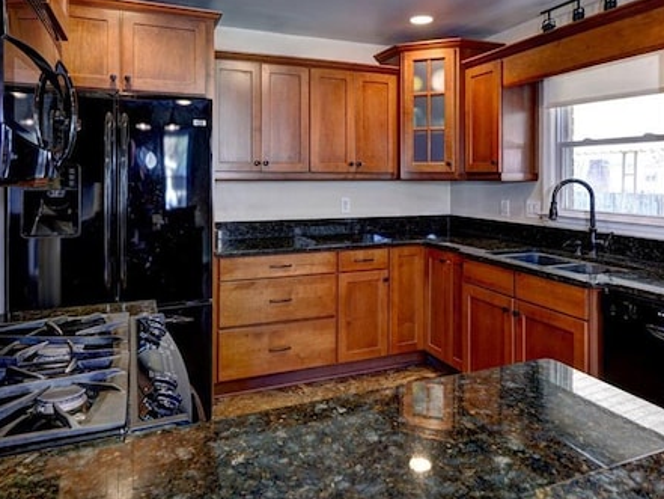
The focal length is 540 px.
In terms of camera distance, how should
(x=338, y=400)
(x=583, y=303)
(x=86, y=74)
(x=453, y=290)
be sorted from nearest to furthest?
(x=338, y=400), (x=583, y=303), (x=86, y=74), (x=453, y=290)

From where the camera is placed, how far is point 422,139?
3952 millimetres

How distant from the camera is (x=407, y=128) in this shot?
13.0 feet

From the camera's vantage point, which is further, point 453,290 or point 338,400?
point 453,290

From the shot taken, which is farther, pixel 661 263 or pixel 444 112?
pixel 444 112

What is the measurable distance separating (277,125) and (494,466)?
321cm

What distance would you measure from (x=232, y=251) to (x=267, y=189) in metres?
0.75

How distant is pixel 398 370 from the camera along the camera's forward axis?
387 centimetres

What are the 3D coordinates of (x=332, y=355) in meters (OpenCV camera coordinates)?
(0.00, 0.70, 3.65)

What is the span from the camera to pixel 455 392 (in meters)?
1.06

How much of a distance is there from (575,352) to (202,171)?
2149 mm

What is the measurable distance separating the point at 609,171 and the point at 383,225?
176 centimetres

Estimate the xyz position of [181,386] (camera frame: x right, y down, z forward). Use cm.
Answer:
(-32, 30, 120)

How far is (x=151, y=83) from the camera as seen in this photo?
10.2ft

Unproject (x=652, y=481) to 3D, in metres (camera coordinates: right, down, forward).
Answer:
(0.39, 0.28, 0.66)

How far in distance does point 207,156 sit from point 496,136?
1.86m

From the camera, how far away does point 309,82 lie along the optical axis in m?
3.77

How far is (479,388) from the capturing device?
109 cm

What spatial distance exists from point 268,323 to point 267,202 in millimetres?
1000

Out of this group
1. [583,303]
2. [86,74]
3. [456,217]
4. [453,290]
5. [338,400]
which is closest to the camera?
[338,400]

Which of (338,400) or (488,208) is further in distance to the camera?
(488,208)

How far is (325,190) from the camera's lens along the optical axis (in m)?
4.19

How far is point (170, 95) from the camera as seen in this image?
10.1 ft
